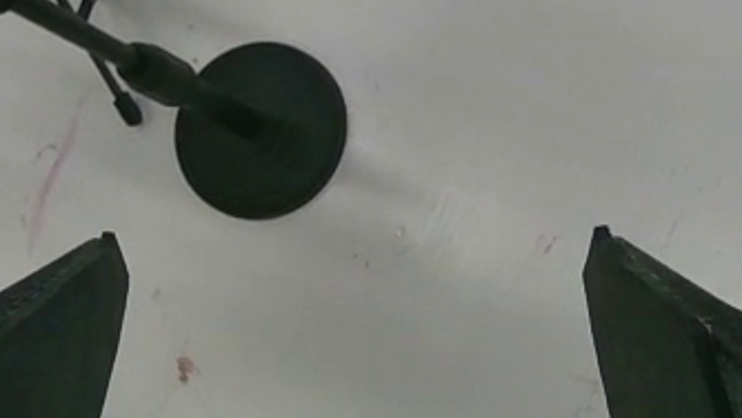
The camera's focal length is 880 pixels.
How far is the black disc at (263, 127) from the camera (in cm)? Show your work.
True span ~ 10.7 cm
Endpoints: (221, 209), (303, 53)
Apparent span = sqrt((303 - 221)**2 + (209 - 53)**2) = 176 px
Distance from the camera = focal length * true span / apparent span = 880 * 10.7 / 176 = 53.5 cm
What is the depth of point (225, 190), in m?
0.533
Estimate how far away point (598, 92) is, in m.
0.494
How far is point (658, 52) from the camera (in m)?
0.490
